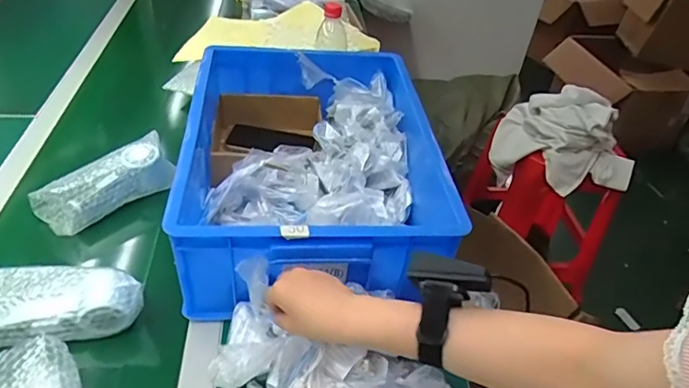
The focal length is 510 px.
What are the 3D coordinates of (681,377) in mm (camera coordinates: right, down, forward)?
(161, 87, 245)

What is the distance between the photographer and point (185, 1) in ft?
5.69

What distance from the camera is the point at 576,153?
4.359 feet

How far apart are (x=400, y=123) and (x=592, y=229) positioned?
91.7cm

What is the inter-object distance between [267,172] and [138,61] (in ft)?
3.26

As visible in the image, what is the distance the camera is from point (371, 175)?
32.91 inches

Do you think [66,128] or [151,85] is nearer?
[66,128]

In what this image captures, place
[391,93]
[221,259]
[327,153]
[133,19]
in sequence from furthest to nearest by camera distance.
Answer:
[133,19] → [391,93] → [327,153] → [221,259]

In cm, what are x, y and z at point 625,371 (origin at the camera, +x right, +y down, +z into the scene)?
(18.1, 11.5, 33.1)

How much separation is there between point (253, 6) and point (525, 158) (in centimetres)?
81.1

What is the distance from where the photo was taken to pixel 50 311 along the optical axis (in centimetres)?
59.1

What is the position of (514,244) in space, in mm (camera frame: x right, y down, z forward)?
(437, 129, 1318)

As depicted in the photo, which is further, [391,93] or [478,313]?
[391,93]

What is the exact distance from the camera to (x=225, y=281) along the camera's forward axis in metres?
0.61

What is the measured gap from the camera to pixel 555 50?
2.53 metres

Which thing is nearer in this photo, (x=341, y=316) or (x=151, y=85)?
(x=341, y=316)

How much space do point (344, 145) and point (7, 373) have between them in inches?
21.11

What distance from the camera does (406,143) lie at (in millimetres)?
818

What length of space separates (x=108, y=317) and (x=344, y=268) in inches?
11.24

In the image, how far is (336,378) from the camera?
55.3 centimetres

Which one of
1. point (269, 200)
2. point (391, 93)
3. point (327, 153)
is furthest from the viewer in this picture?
point (391, 93)

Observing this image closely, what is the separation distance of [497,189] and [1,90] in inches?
58.78

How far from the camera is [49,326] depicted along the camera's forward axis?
1.931 ft
